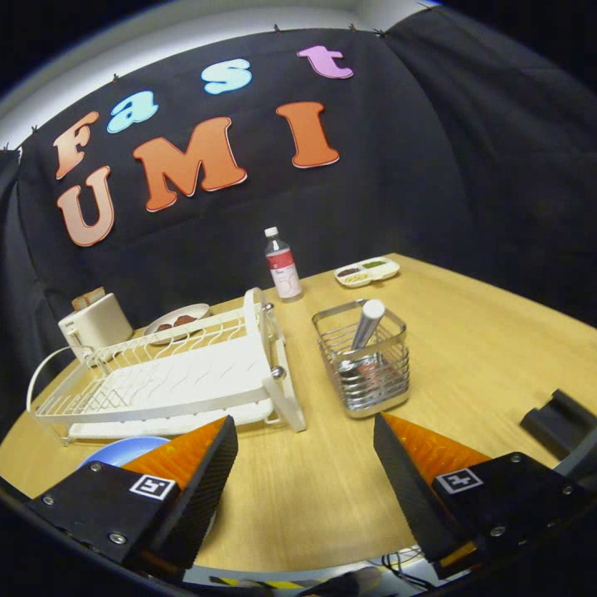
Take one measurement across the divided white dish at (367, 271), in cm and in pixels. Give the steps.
Physical span ≈ 15.0 cm
Opposite edges: (337, 281), (397, 263)
Span in the image = √((397 - 337)² + (281 - 263)²) = 63 px
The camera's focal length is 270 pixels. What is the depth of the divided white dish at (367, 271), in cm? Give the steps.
Depth = focal length · physical span / span in the image = 270 · 15.0 / 63 = 64.3 cm
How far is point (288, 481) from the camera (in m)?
0.206
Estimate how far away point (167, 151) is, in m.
0.665
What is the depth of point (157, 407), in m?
0.237
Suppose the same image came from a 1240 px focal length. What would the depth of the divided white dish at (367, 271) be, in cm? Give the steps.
Depth = focal length · physical span / span in the image = 1240 · 15.0 / 63 = 295.2 cm
